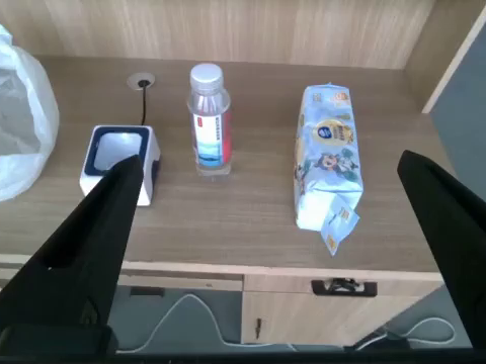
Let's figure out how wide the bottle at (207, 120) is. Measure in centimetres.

Around 5.2 centimetres across.

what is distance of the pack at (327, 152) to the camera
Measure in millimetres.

I'd estimate 483 millimetres.

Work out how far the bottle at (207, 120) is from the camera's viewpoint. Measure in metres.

It's about 0.429 metres away.

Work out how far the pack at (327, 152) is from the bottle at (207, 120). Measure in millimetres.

Estimated: 181 millimetres.

